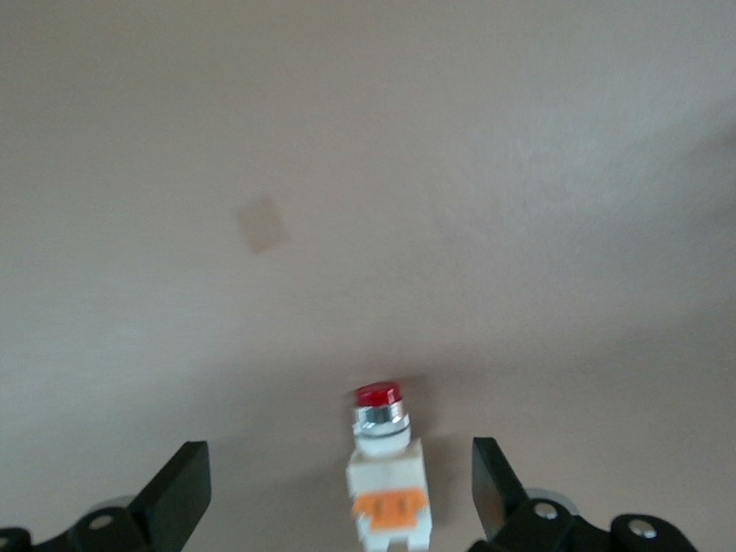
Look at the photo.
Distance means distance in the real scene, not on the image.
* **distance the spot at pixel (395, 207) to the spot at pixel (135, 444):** 20.2 centimeters
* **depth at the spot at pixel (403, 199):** 24.3 centimeters
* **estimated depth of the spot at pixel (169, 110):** 25.4 centimeters
